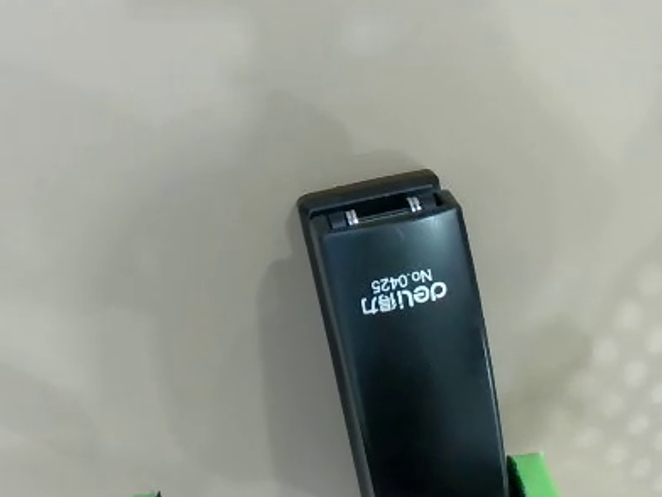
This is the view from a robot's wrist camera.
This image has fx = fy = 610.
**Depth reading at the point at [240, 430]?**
15.9 centimetres

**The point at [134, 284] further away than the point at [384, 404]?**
yes

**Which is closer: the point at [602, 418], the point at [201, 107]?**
the point at [201, 107]

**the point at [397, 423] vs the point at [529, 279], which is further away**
the point at [529, 279]

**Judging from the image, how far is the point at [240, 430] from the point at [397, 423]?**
6.2 centimetres

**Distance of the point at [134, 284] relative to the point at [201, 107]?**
4.6 centimetres

